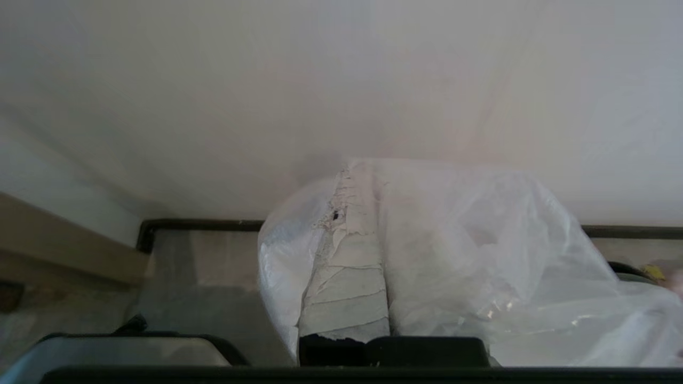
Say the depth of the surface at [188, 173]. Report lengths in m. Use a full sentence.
The depth of the surface at [188, 173] is 0.571m.

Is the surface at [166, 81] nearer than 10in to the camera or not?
No.

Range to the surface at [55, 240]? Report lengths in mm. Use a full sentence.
The range from the camera to the surface at [55, 240] is 553mm.

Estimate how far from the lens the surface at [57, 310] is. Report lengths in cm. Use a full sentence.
The camera is separated from the surface at [57, 310] by 74.8cm.

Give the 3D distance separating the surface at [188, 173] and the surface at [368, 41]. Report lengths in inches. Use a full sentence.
The vector from the surface at [188, 173] to the surface at [368, 41] has a length of 15.4in.

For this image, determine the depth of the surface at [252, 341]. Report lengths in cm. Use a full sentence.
From the lens, the surface at [252, 341] is about 69.3cm away.

